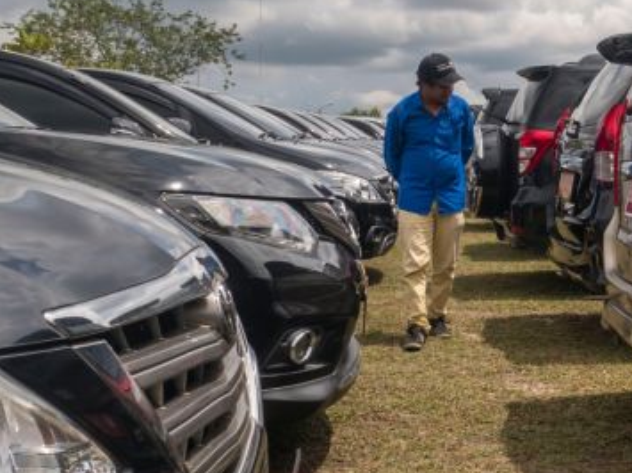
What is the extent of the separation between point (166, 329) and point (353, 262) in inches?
78.7

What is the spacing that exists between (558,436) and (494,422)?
306mm

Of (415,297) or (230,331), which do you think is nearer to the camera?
(230,331)

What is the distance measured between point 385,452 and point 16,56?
2.59 m

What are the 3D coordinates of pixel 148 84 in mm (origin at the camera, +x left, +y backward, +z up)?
(1120, -6455, 1032)

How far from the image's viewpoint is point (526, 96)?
8053mm

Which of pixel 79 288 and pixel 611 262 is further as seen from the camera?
pixel 611 262

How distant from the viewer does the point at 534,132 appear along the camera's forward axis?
7220 millimetres

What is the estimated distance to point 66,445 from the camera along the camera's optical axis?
1.21m

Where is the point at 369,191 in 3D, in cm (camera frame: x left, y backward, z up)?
(-40, -704, 34)

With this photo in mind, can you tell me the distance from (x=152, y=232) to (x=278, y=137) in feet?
18.6

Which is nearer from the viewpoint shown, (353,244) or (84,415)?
(84,415)

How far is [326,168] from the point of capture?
267 inches

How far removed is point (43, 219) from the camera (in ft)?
4.94

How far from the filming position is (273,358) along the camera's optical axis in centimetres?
310

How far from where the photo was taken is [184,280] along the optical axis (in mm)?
1663

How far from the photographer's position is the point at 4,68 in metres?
4.54

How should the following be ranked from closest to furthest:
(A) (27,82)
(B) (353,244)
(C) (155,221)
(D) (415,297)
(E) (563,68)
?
(C) (155,221), (B) (353,244), (A) (27,82), (D) (415,297), (E) (563,68)

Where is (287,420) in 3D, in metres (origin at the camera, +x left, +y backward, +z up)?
(0.09, -3.13, -0.60)

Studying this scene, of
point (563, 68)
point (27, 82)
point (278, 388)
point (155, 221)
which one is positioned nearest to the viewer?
point (155, 221)

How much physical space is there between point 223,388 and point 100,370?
0.48 meters

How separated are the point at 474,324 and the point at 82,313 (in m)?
4.90

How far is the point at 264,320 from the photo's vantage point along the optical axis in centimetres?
309
